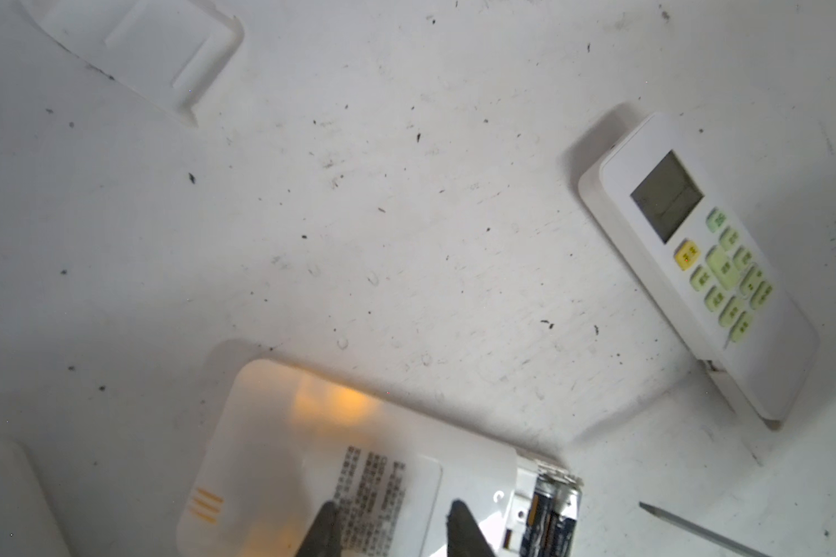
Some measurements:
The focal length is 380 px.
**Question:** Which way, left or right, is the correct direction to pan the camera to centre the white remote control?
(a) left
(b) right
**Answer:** b

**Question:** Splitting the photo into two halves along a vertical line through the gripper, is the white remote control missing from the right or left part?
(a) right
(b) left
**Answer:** b

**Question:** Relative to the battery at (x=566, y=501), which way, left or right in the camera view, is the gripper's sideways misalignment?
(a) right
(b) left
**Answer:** b

